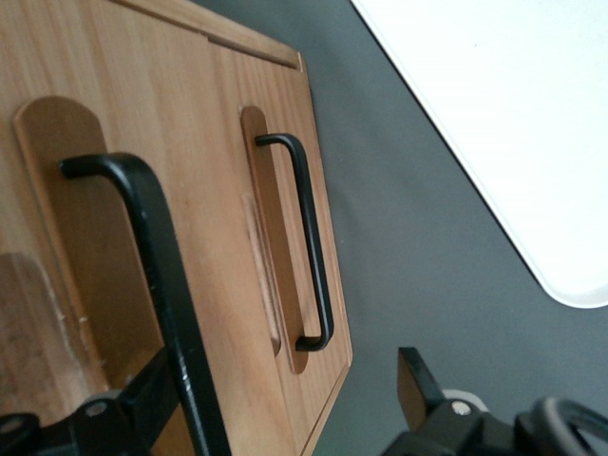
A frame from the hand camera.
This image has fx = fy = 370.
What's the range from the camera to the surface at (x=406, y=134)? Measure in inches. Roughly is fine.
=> 14
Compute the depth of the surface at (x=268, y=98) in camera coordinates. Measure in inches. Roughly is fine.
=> 11
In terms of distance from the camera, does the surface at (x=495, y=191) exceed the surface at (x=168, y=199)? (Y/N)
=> Y.
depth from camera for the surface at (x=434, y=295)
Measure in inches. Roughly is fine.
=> 15
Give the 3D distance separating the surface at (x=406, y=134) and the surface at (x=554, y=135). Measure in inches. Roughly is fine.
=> 5
